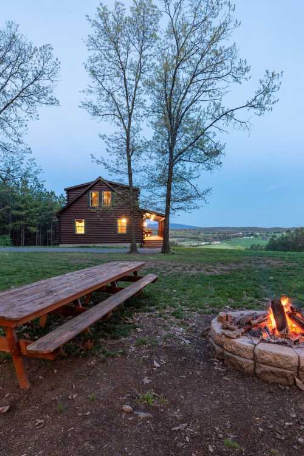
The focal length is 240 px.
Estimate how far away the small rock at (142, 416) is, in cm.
221.5
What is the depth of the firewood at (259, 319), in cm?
331.1
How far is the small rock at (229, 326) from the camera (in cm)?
321.1
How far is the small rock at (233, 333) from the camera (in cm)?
302.4
